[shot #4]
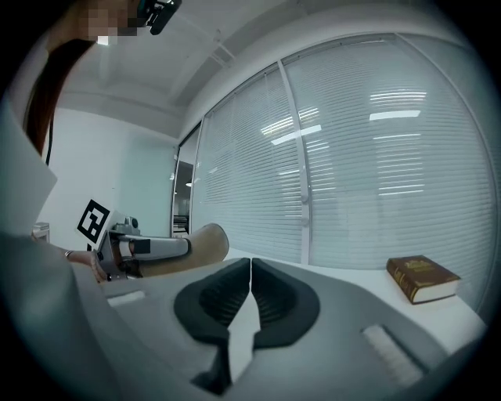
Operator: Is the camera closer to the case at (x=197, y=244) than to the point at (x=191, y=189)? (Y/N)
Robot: Y
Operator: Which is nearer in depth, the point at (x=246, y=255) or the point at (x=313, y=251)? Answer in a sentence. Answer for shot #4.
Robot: Of the point at (x=246, y=255) and the point at (x=313, y=251), the shallower in depth is the point at (x=313, y=251).
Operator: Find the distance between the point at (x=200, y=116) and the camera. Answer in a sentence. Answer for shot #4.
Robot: The range from the camera to the point at (x=200, y=116) is 135.6 cm.
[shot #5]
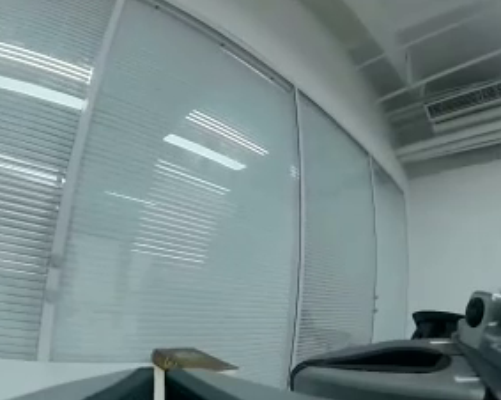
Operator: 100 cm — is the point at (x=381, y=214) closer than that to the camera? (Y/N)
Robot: N
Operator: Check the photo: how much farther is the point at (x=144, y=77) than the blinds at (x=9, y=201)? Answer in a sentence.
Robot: The offset in depth of the point at (x=144, y=77) relative to the blinds at (x=9, y=201) is 43.4 cm.
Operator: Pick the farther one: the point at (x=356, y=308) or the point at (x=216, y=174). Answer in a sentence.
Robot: Comparing how far the point at (x=356, y=308) and the point at (x=216, y=174) are from the camera, the farther is the point at (x=356, y=308).
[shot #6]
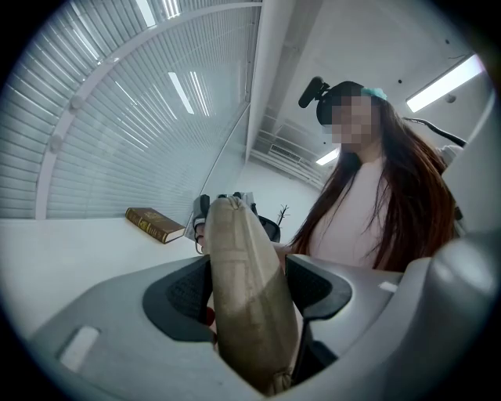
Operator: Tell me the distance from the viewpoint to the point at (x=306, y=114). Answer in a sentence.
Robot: Seen from the camera, the point at (x=306, y=114) lies at a depth of 219.8 cm.
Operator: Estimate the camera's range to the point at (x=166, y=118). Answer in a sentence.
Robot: The distance from the camera to the point at (x=166, y=118) is 40.9 cm.
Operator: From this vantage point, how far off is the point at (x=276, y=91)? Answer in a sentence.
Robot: In this image, the depth of the point at (x=276, y=91) is roughly 197.4 cm.
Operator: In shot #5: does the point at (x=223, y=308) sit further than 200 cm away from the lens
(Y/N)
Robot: N
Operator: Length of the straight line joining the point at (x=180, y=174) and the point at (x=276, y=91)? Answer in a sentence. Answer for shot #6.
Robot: The direct distance between the point at (x=180, y=174) and the point at (x=276, y=91) works out to 264.2 cm.
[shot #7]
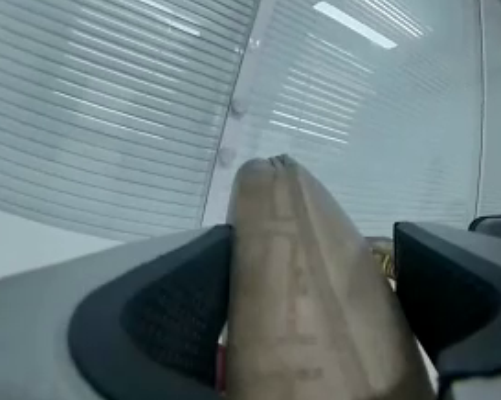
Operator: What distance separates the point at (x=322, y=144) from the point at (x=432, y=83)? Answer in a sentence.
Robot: The point at (x=322, y=144) and the point at (x=432, y=83) sit about 55.7 cm from each other.
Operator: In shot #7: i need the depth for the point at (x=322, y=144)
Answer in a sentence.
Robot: The camera is separated from the point at (x=322, y=144) by 65.7 cm.
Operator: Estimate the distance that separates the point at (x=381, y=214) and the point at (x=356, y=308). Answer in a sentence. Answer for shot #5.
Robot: Measured point to point, the point at (x=381, y=214) and the point at (x=356, y=308) are 103.9 cm apart.
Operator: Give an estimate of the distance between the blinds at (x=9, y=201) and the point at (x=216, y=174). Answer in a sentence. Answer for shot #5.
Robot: The point at (x=216, y=174) lies at a distance from the blinds at (x=9, y=201) of about 77.3 cm.
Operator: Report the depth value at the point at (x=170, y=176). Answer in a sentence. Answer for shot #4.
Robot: The point at (x=170, y=176) has a depth from the camera of 186.1 cm.
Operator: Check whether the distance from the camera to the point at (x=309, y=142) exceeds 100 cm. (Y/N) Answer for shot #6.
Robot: Y
